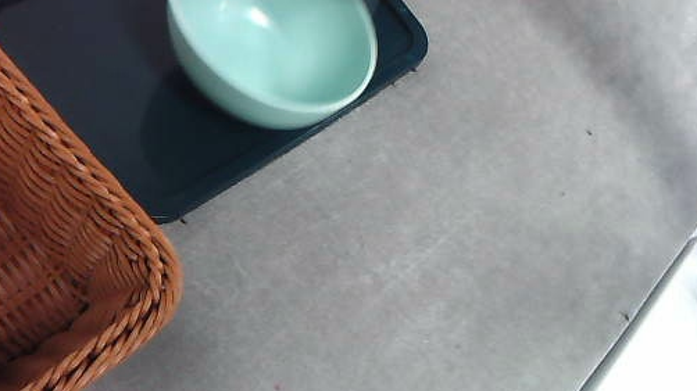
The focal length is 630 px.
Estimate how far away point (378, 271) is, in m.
0.409
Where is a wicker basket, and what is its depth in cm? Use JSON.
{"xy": [81, 273], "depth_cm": 32.0}
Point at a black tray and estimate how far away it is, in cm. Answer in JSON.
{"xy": [81, 24], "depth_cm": 37.3}
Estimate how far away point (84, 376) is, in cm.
26.4
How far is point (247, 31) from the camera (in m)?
0.412
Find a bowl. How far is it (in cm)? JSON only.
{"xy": [281, 53], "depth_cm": 41.4}
